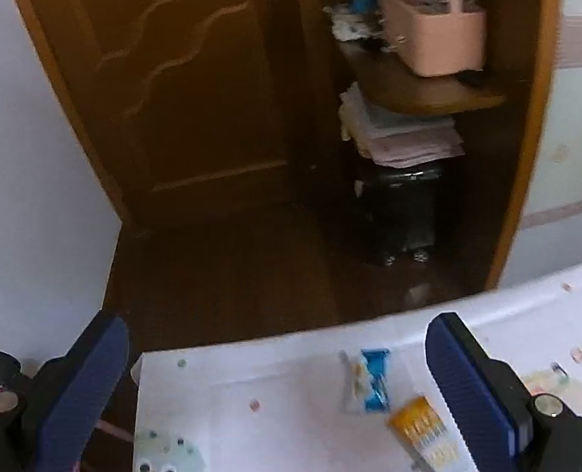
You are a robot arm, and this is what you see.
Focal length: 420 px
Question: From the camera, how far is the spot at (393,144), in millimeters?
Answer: 1064 mm.

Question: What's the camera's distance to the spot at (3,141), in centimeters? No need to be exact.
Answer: 90 cm.

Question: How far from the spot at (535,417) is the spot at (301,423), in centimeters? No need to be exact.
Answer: 41 cm.

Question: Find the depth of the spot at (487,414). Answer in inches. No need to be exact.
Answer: 3 in.

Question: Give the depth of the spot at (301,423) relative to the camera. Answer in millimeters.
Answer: 439 mm.

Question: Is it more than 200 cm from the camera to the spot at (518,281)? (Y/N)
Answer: N.

